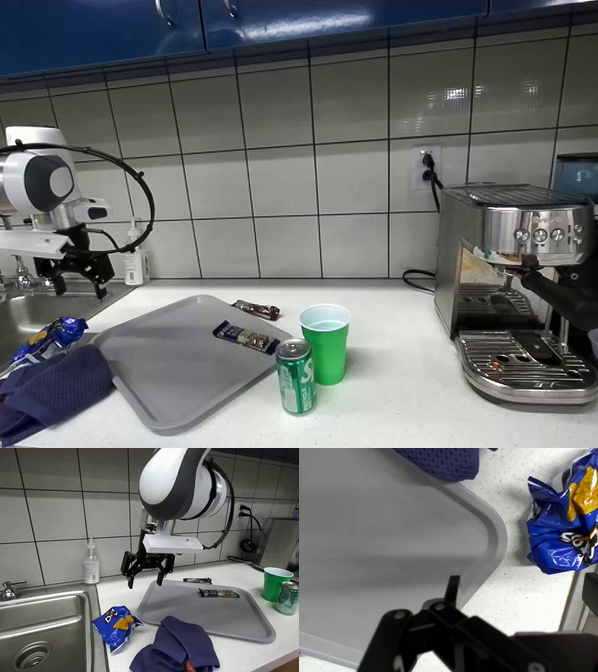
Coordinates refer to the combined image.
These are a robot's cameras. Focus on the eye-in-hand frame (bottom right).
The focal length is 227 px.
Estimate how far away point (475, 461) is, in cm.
19.2
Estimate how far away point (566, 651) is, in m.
0.08
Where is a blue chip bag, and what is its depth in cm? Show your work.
Pixel: (570, 523)
Opposite edges: (574, 461), (574, 570)
Apparent span = 570 - 461 = 109 px
Physical span ~ 11.2 cm
Distance from the camera = focal length * physical span / apparent span = 227 * 11.2 / 109 = 23.3 cm
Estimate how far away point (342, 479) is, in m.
0.23
